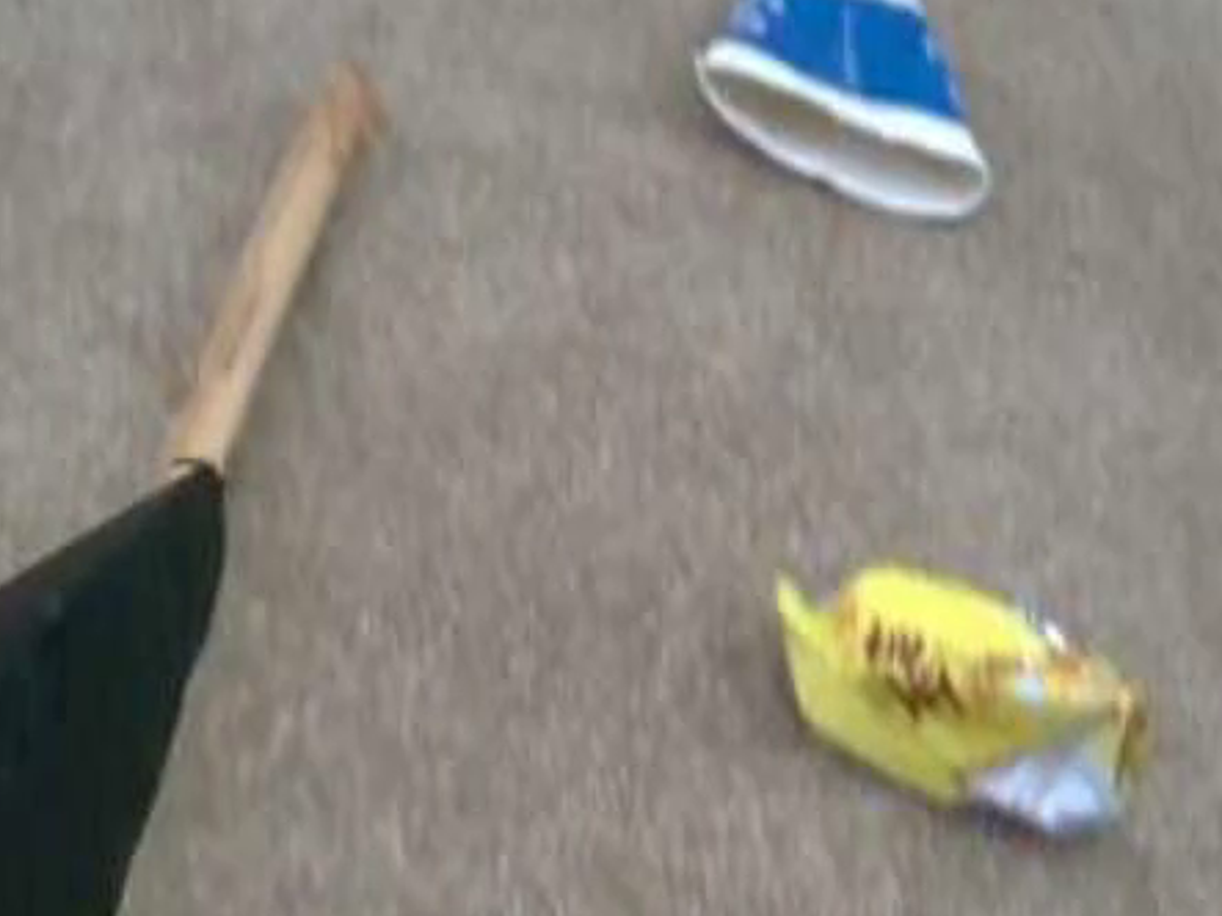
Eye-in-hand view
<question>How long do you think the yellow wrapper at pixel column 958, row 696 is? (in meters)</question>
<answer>0.100 m</answer>
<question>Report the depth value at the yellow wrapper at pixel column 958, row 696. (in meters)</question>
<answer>0.351 m</answer>
